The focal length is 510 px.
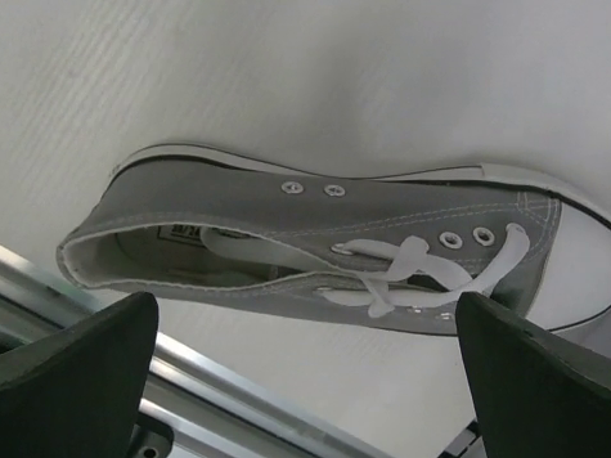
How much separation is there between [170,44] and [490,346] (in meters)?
0.180

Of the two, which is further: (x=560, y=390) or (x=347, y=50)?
(x=347, y=50)

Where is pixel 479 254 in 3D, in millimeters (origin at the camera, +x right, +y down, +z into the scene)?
(69, 10, 198)

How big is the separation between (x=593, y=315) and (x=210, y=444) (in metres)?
0.224

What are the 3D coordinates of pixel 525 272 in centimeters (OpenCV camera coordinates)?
(9.5, 1.9, 21.5)

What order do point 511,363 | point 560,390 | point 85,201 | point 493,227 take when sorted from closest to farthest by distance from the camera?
1. point 560,390
2. point 511,363
3. point 493,227
4. point 85,201

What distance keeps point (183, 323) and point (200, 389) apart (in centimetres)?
4.8

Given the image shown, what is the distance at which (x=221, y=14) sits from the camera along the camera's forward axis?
21.8 cm

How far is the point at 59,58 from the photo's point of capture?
0.219m

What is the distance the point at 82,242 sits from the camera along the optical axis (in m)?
0.176

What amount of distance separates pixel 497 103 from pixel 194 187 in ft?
0.488

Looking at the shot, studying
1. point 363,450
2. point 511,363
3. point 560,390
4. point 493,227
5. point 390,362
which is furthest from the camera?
point 363,450

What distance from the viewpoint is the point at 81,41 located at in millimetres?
217

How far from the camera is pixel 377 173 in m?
0.247

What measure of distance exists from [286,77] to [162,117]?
0.193ft

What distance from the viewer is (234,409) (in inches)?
11.81

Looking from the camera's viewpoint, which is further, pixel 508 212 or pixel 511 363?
pixel 508 212

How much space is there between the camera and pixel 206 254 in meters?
0.217

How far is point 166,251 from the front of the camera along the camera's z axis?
21.1cm

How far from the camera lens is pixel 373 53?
0.228m

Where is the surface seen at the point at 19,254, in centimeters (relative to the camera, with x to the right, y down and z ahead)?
(-14.0, 1.2, 24.8)

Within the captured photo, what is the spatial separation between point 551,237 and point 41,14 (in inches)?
9.32
